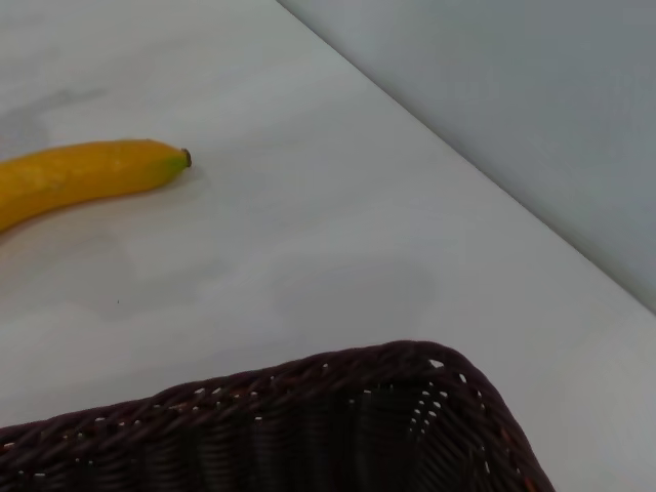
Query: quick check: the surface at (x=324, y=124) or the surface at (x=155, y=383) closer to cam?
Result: the surface at (x=155, y=383)
